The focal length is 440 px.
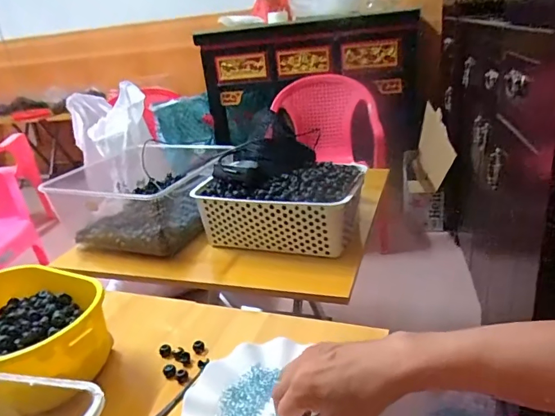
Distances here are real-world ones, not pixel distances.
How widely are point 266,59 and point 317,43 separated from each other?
22.9cm

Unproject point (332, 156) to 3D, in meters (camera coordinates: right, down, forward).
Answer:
(0.253, -0.235, 1.993)

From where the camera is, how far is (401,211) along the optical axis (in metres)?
1.777

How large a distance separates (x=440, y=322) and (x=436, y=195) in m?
0.493

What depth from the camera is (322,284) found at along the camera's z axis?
0.703 meters

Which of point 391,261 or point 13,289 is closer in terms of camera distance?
point 13,289

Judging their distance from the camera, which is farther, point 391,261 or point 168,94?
point 168,94

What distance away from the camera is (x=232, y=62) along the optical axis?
1.889 meters

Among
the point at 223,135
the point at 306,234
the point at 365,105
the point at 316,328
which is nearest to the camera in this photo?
the point at 316,328

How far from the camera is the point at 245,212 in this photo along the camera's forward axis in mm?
776

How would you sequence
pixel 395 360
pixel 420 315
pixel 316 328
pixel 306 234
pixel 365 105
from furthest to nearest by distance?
1. pixel 365 105
2. pixel 420 315
3. pixel 306 234
4. pixel 316 328
5. pixel 395 360

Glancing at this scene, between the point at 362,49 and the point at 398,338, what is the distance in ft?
5.078

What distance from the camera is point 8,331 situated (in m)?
0.536

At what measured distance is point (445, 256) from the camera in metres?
1.640

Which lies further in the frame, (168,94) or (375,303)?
(168,94)

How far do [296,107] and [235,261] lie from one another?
1206 millimetres

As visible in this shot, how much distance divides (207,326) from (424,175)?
139.7cm

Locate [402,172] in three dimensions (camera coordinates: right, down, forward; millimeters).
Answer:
(548, -156, 1904)

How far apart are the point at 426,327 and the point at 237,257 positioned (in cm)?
109.8

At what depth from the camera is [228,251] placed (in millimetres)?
821

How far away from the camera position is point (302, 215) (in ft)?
2.426

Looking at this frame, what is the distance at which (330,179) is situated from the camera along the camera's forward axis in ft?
2.586

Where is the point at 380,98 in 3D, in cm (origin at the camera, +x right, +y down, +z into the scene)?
(43.9, -46.6, 184.5)
